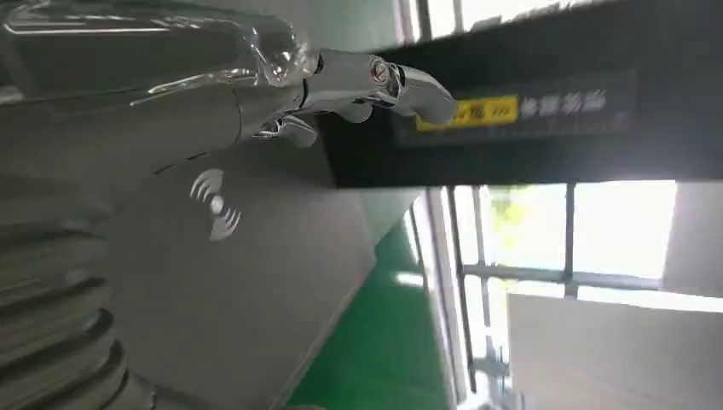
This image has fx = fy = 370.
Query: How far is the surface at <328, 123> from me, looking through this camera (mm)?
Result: About 367 mm
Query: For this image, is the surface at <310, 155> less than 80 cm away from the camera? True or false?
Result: True
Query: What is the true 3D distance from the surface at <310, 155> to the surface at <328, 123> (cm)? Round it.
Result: About 4 cm
